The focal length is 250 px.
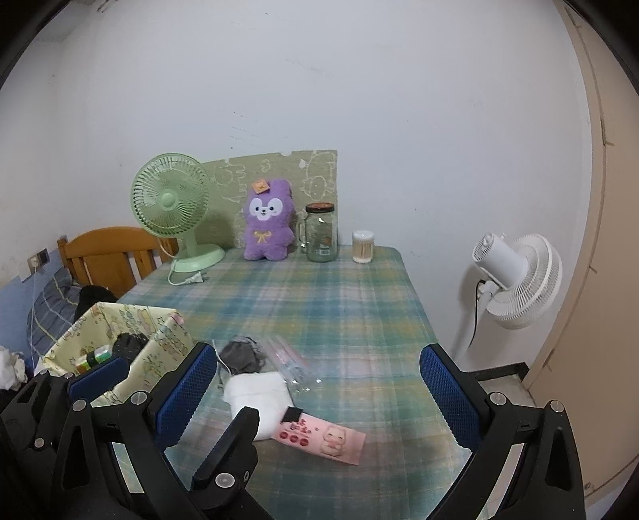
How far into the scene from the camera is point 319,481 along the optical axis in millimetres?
178

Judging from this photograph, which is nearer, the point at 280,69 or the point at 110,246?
the point at 280,69

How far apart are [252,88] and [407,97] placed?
0.43m

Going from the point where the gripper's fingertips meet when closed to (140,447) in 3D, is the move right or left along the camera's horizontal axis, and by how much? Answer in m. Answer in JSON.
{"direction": "left", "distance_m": 0.049}

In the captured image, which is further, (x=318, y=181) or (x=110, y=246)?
(x=110, y=246)

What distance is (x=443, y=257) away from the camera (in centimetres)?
71.3

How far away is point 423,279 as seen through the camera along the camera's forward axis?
75.3 cm

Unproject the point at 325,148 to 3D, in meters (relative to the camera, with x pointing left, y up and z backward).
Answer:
(-0.022, 0.344, -0.608)

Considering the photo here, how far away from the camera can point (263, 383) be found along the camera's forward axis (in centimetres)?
26.9

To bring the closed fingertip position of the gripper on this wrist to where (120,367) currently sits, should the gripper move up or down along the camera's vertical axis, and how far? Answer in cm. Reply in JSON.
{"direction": "down", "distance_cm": 2.6}

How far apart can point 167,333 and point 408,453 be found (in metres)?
0.30

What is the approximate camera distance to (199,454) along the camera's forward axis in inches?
7.62

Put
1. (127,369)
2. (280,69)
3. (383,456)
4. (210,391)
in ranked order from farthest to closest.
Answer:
(280,69)
(210,391)
(383,456)
(127,369)

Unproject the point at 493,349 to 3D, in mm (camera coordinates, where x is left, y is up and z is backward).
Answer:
(-805, -339, -876)

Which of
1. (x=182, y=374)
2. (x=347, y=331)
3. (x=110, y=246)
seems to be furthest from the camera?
(x=110, y=246)

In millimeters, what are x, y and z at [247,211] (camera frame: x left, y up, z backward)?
(190, 175, -637)

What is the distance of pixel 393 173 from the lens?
620 mm

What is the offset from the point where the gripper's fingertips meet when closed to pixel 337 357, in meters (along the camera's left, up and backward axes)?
(-0.027, -0.080, -0.206)

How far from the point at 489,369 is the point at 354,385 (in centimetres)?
109.4

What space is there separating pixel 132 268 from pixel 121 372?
970 millimetres

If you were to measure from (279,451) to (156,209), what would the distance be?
56.6 centimetres

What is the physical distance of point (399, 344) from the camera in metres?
0.35

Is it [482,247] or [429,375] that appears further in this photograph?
[482,247]

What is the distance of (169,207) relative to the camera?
0.49 m

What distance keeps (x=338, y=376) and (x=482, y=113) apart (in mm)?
798

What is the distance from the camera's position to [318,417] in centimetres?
24.8

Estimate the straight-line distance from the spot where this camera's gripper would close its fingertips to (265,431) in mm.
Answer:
161
